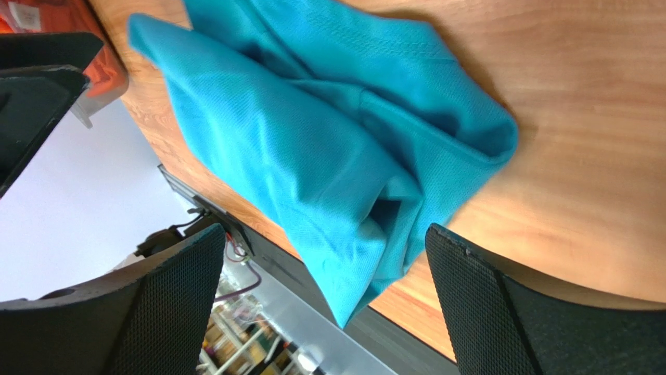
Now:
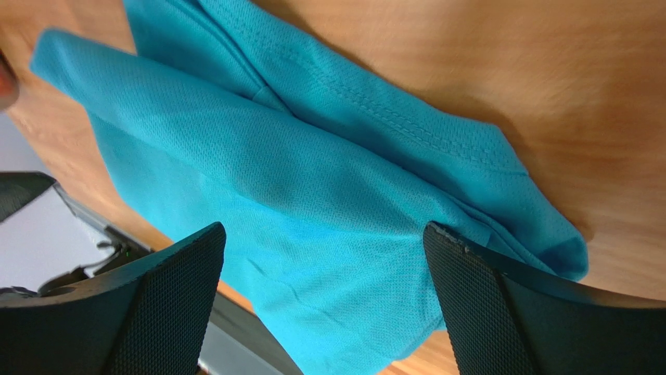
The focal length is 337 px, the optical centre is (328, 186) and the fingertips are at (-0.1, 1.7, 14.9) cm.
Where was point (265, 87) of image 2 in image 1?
[266, 32]
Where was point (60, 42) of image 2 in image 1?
[140, 23]
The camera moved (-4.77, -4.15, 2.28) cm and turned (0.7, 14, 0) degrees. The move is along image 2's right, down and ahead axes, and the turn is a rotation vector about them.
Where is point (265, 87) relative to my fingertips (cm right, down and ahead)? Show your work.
In image 1: (266, 32)
Lens distortion: small
Without the rotation = (266, 32) rotated by (-0.7, -14, 0) degrees = (176, 25)
Disparity in x = 176 - 265 = -89 px
Pixels from centre = 176 - 328 = -152 px
Depth = (focal length * move right - pixels from centre * move ahead) / disparity = (337 * (-4.77) - (-152) * 2.28) / (-89) = (-1607.49 - (-346.56)) / (-89) = -1260.93 / (-89) = 14.2 cm
Right of the camera = (x - centre x) * depth / focal length = (265 - 328) * 14.2 / 337 = -2.7 cm
Down from the camera = (y - centre y) * depth / focal length = (87 - 186) * 14.2 / 337 = -4.2 cm
From the fingertips = (right, down, depth) - fingertips = (-2.7, -4.2, 14.2) - (-0.1, 1.7, 14.9) = (-2.6, -5.9, -0.7) cm
Between the fingers? no
